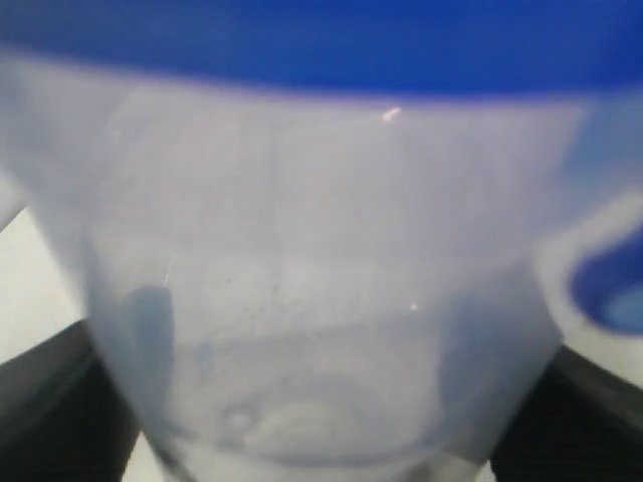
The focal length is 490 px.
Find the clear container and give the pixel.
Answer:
[322,301]

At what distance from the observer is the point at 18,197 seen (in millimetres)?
483

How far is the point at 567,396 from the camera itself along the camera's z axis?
0.261ft

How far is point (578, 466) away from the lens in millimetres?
77

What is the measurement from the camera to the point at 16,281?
1.201 feet

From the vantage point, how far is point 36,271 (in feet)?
1.20

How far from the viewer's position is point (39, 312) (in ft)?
1.05
